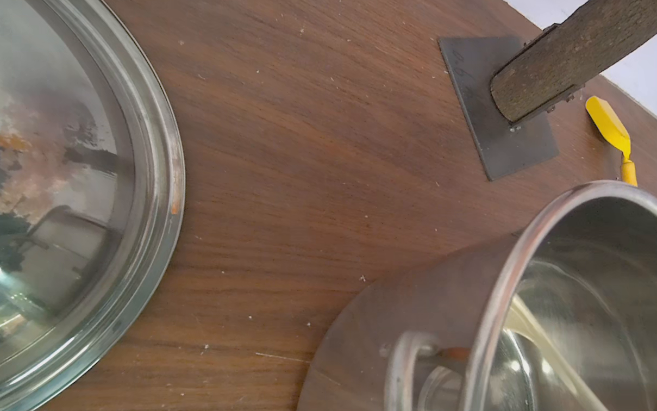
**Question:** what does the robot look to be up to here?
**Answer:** It looks like a kitchen-type task with a metal pot and its lid, though no action is clearly underway.

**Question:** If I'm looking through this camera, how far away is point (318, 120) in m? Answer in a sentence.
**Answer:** Its depth is about 0.309 meters.

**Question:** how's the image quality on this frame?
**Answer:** Slightly soft and hazy, but readable

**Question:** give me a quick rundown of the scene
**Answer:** A wood-grain tabletop holds an open shiny metal pot with a side handle and a pale stick-like object inside, and a round reflective lid sits on the left. At the top right, a rough brown bark-like post stands on a dark flat plate, with a yellow scoop-shaped item next to it. Small white specks are scattered over the table.

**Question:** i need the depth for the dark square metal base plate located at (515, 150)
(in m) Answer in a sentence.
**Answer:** I'd estimate 0.401 meters.

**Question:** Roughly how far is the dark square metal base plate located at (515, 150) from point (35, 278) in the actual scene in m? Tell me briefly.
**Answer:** Close to 0.419 meters.

